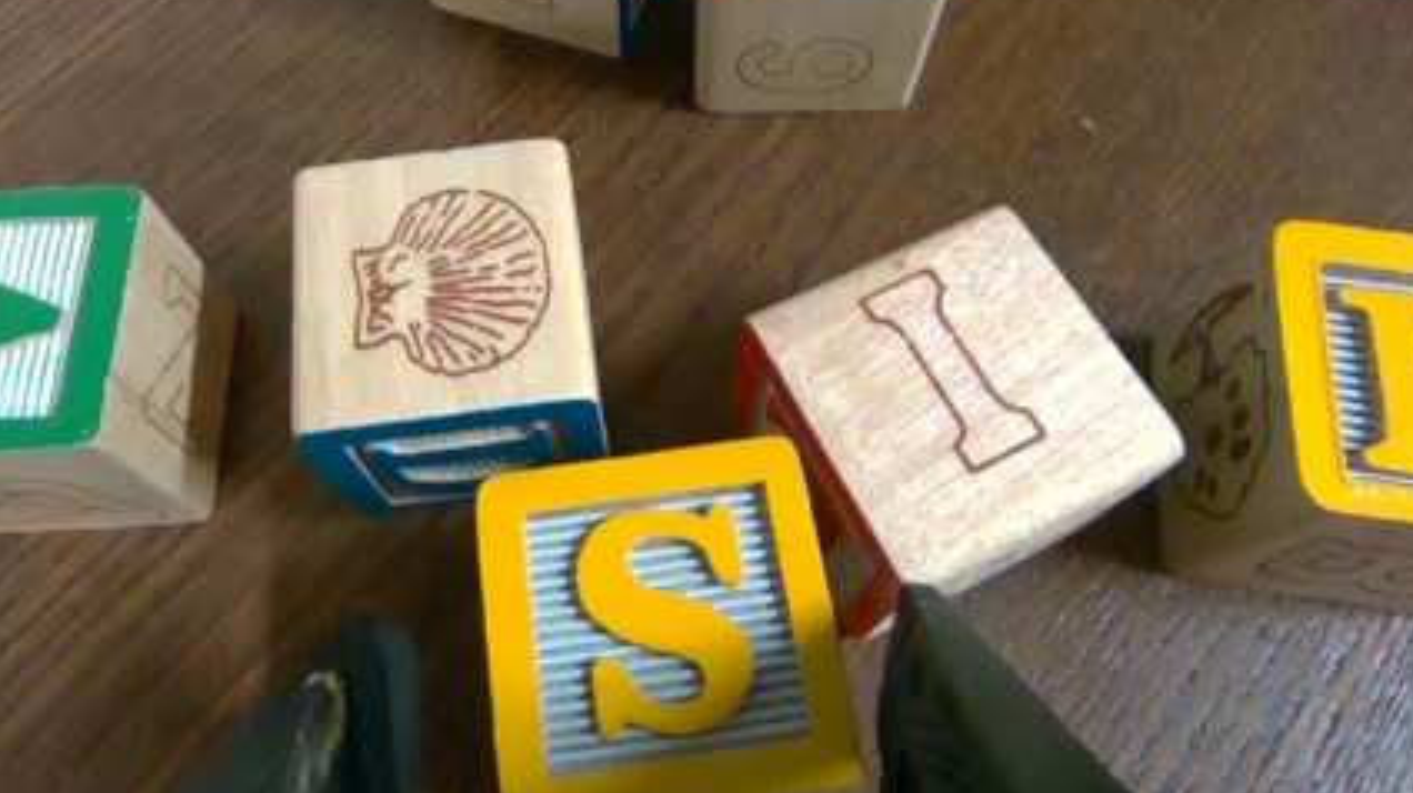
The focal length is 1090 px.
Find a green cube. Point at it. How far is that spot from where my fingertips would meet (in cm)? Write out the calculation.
Where the fingertips would meet: pixel (596, 667), depth: about 9.5 cm
Green cube: pixel (11, 354), depth: about 10.9 cm
Ahead = object depth - fingertip depth = 10.9 - 9.5 = 1.4 cm
Right of the fingertips: about -5.9 cm
Down from the fingertips: about -2.7 cm
Distance = sqrt(ahead^2 + right^2 + down^2) = sqrt(1.4^2 + (-5.9)^2 + (-2.7)^2) = 6.6 cm
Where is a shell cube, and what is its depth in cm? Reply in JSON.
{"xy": [444, 301], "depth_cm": 10.8}
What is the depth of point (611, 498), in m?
0.096
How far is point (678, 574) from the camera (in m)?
0.094
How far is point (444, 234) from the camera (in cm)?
11.2
